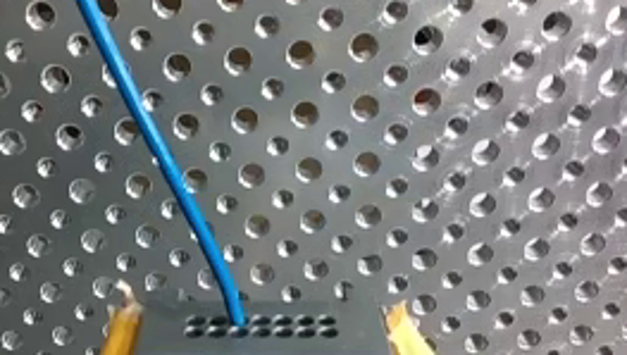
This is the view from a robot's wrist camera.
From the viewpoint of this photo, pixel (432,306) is 28.0 centimetres away.
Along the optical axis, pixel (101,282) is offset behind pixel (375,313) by 14.2 centimetres.
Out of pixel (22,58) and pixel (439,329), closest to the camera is pixel (22,58).
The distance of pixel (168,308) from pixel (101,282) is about 15.4 centimetres.
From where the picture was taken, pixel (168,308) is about 12.2 centimetres away.
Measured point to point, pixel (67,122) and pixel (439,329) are 16.0 centimetres apart.
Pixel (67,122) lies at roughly 23.7 centimetres from the camera.
